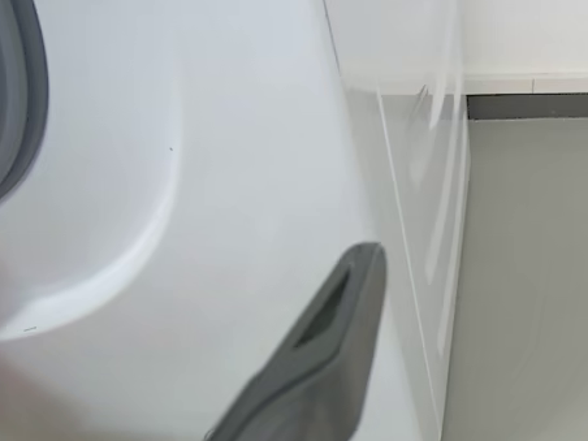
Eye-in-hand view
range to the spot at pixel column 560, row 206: 761 millimeters
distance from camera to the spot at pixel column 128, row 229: 398 millimeters
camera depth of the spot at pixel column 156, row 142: 344 millimeters
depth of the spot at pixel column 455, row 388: 614 millimeters
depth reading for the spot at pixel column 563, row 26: 803 millimeters
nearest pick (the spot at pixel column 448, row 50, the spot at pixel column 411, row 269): the spot at pixel column 411, row 269
